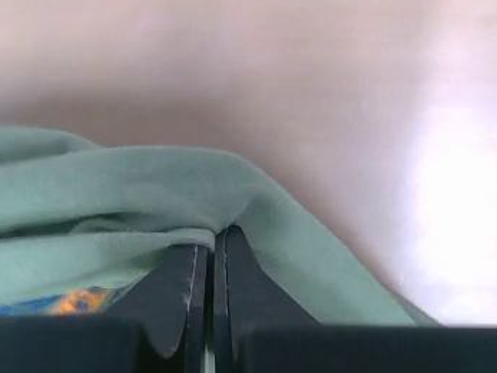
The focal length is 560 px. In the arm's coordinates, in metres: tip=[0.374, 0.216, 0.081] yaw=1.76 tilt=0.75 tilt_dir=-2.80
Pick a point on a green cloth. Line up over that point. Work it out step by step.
Green cloth: at (49, 200)
Where the gripper would land: (220, 221)
Error right in the image ≈ -0.052 m
Error up in the image ≈ 0.005 m
Image right, in the arm's axes = (cos(yaw), sin(yaw)) = (cos(1.76), sin(1.76)) = (-0.188, 0.982)
Image up, in the arm's axes = (-sin(yaw), cos(yaw)) = (-0.982, -0.188)
Move = error right · image right + error up · image up = -0.052 · (-0.188, 0.982) + 0.005 · (-0.982, -0.188) = (0.005, -0.052) m
New position = tip + move = (0.374, 0.216) + (0.005, -0.052) = (0.379, 0.164) m
Length of the move = √(0.005² + (-0.052)²) = 0.052 m
Lined up already (within 0.02 m)? 0.052 ≥ 0.02, so no
